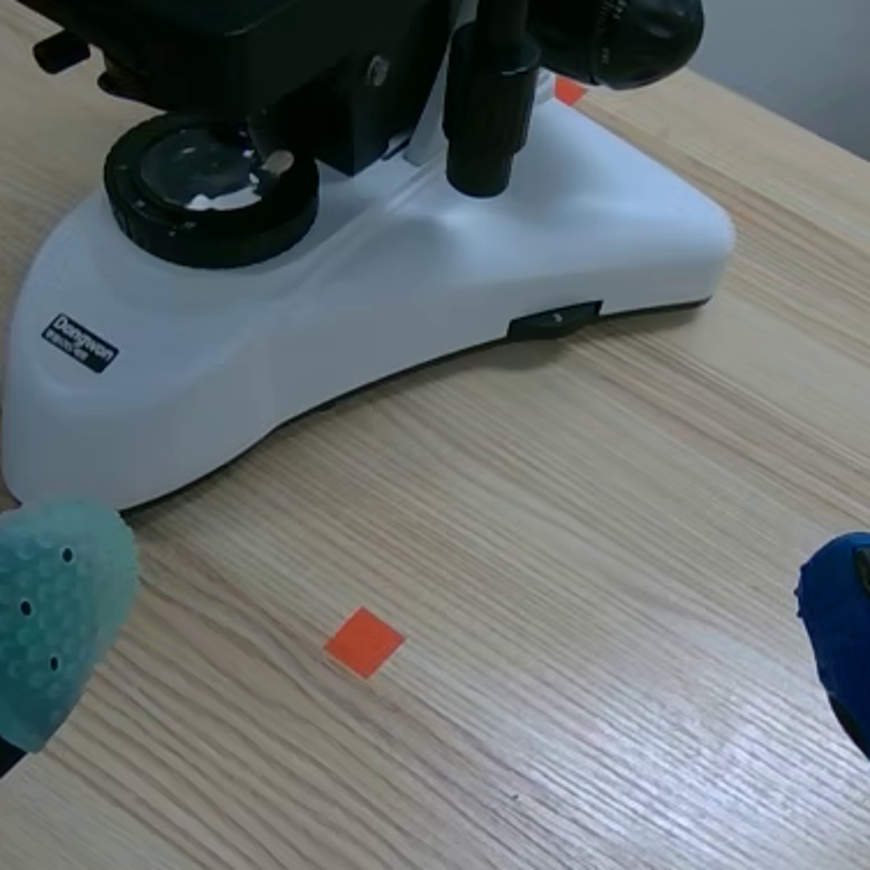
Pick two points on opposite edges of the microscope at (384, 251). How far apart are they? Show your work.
Physical span ≈ 25.7 cm
Edge pixels: (40, 251), (730, 251)
Span in pixels = 730 - 40 = 690 px
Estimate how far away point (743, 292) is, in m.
0.414
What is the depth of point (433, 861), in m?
0.272
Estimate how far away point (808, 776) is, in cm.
30.4
